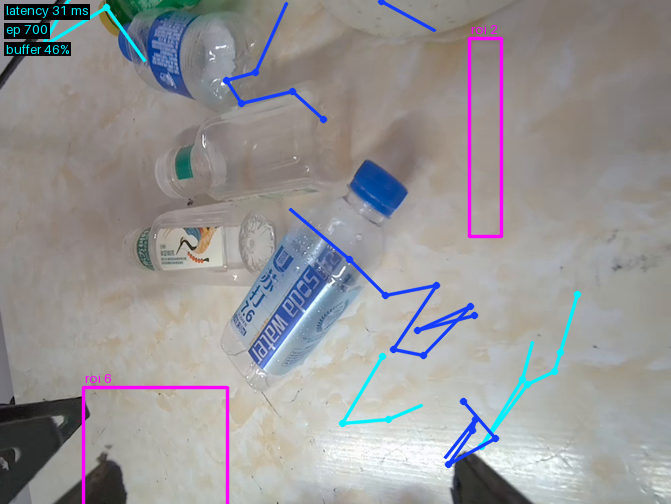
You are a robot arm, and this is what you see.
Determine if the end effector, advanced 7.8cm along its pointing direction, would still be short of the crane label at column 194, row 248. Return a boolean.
True
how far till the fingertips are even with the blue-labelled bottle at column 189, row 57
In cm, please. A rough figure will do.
23cm.
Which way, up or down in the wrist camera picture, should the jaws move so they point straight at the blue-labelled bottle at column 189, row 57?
Up.
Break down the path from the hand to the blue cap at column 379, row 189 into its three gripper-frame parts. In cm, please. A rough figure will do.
5cm right, 5cm up, 12cm forward.
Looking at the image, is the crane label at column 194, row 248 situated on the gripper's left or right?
Left.
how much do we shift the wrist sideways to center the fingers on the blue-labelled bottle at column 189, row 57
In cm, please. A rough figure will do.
7cm left.
